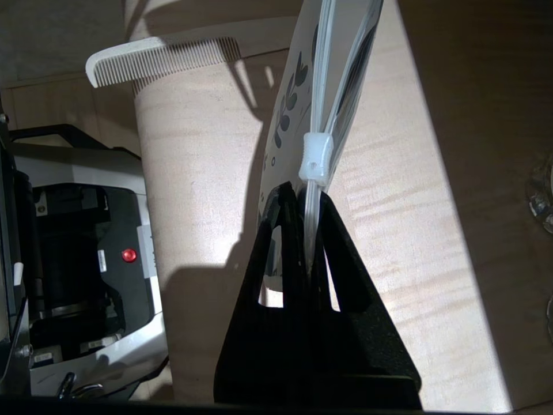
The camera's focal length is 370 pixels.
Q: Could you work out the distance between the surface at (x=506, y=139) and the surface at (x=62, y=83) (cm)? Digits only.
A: 114.0
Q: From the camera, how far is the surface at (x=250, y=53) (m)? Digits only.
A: 0.258
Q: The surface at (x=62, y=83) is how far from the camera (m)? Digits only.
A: 1.043
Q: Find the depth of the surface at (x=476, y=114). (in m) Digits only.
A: 0.283
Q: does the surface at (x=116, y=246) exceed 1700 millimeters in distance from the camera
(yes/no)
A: no
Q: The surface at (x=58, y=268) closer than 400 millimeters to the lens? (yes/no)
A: no
